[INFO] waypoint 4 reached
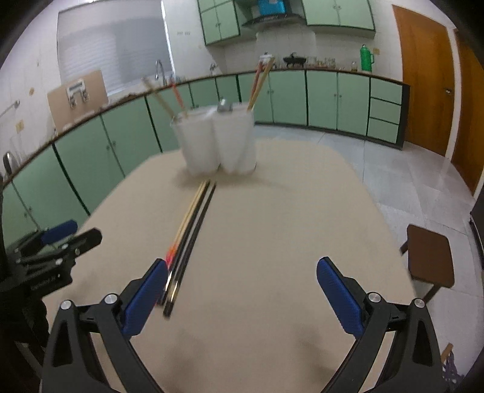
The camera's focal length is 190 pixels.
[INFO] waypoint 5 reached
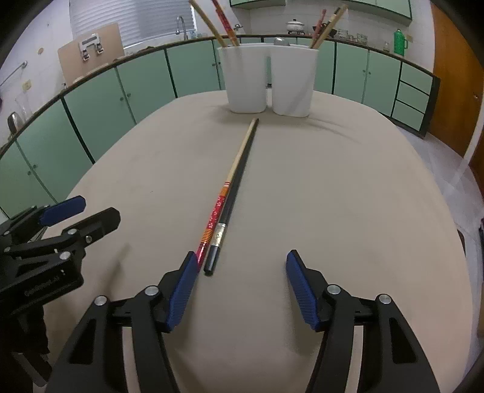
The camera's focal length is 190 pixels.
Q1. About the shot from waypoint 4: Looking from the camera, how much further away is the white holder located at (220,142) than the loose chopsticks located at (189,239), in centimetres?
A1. 7

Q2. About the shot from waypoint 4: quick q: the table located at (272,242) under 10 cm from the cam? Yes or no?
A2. no

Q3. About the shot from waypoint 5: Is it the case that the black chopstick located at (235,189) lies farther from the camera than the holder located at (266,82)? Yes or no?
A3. no

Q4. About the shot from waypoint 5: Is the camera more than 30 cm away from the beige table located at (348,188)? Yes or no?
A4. no

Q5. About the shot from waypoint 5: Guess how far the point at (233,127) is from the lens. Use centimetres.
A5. 25

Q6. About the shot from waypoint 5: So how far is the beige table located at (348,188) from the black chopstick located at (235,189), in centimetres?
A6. 11

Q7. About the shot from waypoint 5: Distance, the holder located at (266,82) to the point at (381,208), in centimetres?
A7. 24

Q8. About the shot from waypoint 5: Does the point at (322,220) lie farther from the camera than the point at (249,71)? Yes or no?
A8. no

